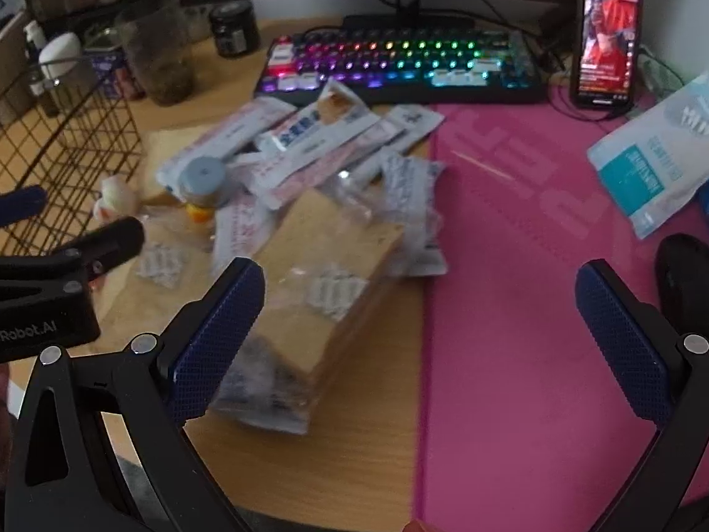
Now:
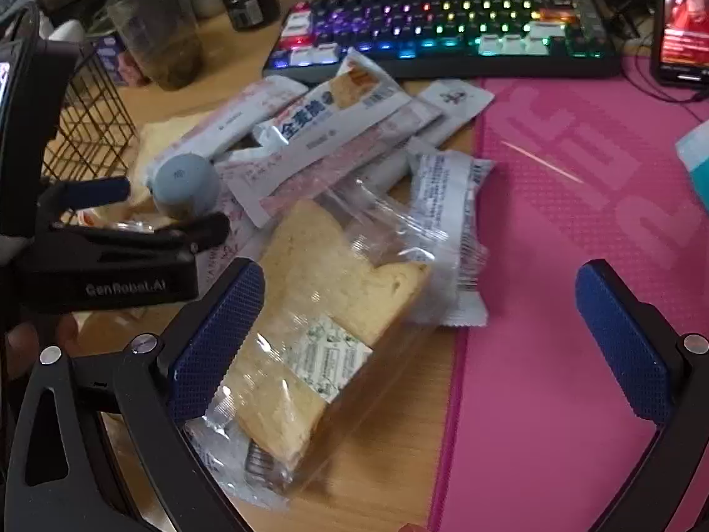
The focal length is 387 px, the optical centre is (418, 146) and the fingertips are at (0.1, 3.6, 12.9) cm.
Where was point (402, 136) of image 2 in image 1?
[375, 146]
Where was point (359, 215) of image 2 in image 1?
[350, 198]
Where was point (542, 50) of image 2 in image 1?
[482, 82]
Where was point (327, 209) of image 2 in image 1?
[326, 195]
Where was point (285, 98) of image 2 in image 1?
[279, 115]
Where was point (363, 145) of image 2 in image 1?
[346, 151]
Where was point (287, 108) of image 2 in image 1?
[282, 122]
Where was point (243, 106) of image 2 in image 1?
[245, 119]
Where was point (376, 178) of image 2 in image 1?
[357, 176]
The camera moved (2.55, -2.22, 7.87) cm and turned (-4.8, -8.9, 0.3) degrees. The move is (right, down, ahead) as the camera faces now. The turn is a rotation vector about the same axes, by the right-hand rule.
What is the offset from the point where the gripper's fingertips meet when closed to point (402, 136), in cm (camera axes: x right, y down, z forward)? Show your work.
Match in image 1: (375, 146)
Lens distortion: small
With the camera's turn undone = (375, 146) rotated by (4.8, 8.9, -0.3) degrees = (435, 114)
Parallax in x = 435 − 402 = 33 px
Pixels from centre = 435 − 418 = 17 px
Depth = (focal length × move right − pixels from centre × move ahead) ÷ parallax = (387 × 2.55 − 17 × 7.87) ÷ 33 = (986.85 − 133.79) ÷ 33 = 853.06 ÷ 33 = 25.9 cm
Right of the camera = (x − centre x) × depth ÷ focal length = (402 − 418) × 25.9 ÷ 387 = -1.1 cm
Down from the camera = (y − centre y) × depth ÷ focal length = (136 − 146) × 25.9 ÷ 387 = -0.7 cm
From the fingertips = (right, down, depth) − fingertips = (-1.1, -0.7, 25.9) − (0.1, 3.6, 12.9) = (-1.2, -4.3, 13.0) cm
Is that point where the fingertips would close? no
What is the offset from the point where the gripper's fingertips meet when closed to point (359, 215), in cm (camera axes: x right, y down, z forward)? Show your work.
Match in image 1: (350, 198)
Lens distortion: small
With the camera's turn undone = (350, 198) rotated by (4.8, 8.9, -0.3) degrees = (411, 165)
Parallax in x = 411 − 359 = 52 px
Pixels from centre = 411 − 418 = -7 px
Depth = (focal length × move right − pixels from centre × move ahead) ÷ parallax = (387 × 2.55 − (-7) × 7.87) ÷ 52 = (986.85 − (-55.09)) ÷ 52 = 1041.94 ÷ 52 = 20.0 cm
Right of the camera = (x − centre x) × depth ÷ focal length = (359 − 418) × 20.0 ÷ 387 = -3.0 cm
Down from the camera = (y − centre y) × depth ÷ focal length = (215 − 146) × 20.0 ÷ 387 = 3.6 cm
From the fingertips = (right, down, depth) − fingertips = (-3.0, 3.6, 20.0) − (0.1, 3.6, 12.9) = (-3.1, 0.0, 7.1) cm
Is that point where the fingertips would close? no
